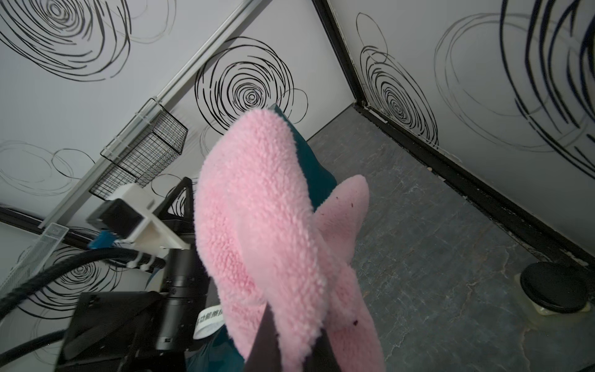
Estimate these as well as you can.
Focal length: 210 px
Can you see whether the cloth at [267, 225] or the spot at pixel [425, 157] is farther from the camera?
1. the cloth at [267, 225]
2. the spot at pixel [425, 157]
2
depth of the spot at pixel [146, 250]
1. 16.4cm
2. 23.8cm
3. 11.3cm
2
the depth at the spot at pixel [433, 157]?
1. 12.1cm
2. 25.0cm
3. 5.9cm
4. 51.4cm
4
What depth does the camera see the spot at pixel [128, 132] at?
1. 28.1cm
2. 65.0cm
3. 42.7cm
2
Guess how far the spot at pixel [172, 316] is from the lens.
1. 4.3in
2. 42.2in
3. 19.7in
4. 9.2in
4
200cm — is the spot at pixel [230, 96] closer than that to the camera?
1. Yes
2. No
1
